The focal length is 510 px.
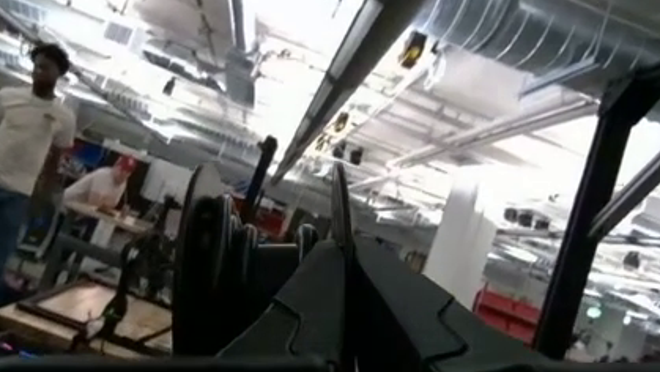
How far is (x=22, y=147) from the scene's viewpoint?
2.960 m

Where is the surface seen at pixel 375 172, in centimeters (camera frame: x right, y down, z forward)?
(48.1, -14.8, 556.0)

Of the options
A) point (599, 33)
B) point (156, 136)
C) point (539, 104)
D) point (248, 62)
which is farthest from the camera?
point (156, 136)

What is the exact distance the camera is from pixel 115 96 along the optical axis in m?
5.210

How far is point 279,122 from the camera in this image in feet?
17.626

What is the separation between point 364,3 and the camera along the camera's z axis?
6.873 ft

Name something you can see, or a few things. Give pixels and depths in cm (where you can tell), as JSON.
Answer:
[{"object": "person", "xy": [5, 183], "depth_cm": 293.0}, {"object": "cord", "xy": [226, 262]}]

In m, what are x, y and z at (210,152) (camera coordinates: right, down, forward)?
(-1.275, -0.360, 5.331)

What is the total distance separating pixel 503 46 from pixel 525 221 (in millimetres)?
3147

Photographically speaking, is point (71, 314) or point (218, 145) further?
point (218, 145)

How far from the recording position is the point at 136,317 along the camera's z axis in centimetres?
240.0

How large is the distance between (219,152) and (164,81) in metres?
0.941

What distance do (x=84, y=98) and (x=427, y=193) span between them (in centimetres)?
379.7

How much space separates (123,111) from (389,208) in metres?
3.027

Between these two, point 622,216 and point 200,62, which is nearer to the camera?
point 622,216

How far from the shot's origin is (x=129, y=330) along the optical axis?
7.294ft

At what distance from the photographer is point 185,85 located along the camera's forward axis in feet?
17.378

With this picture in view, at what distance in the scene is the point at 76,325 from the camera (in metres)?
2.130
